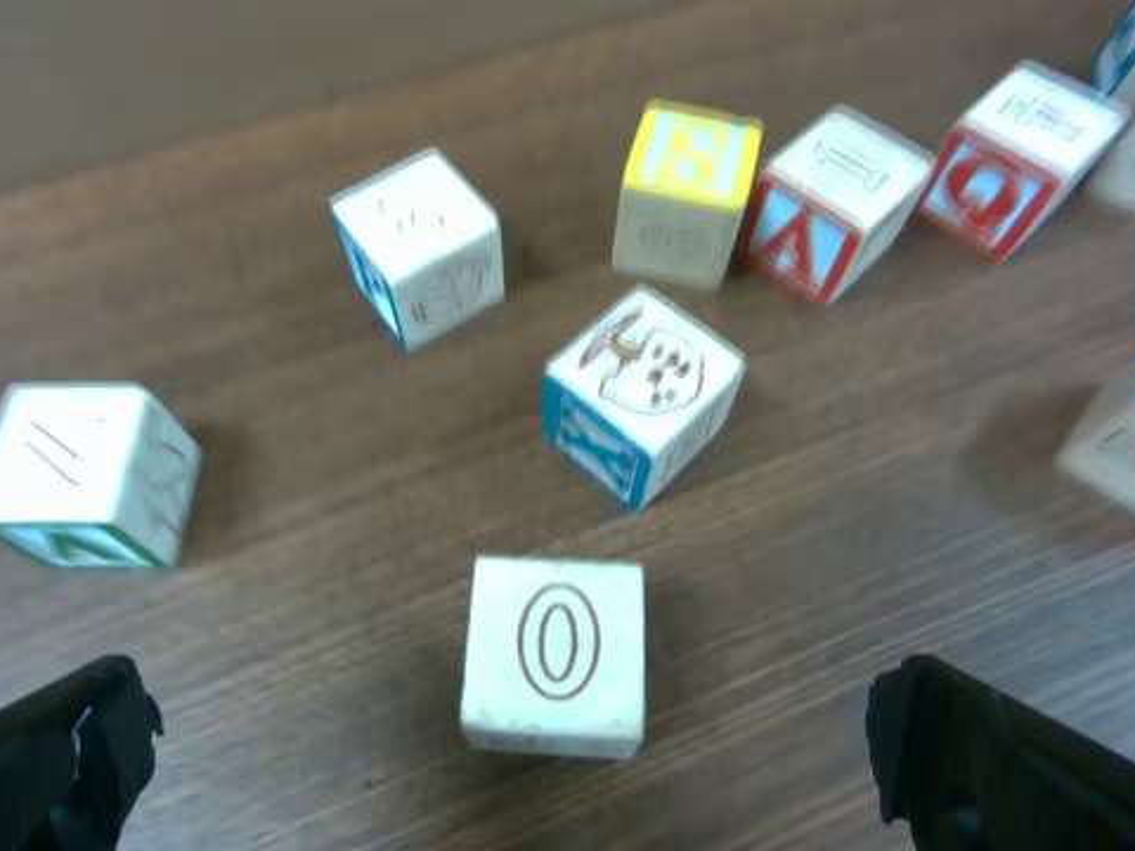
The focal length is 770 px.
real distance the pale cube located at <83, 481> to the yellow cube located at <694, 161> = 15.1 cm
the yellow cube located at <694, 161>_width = 2.8 cm
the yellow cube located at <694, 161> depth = 18.3 cm
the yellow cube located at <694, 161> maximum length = 4.2 cm
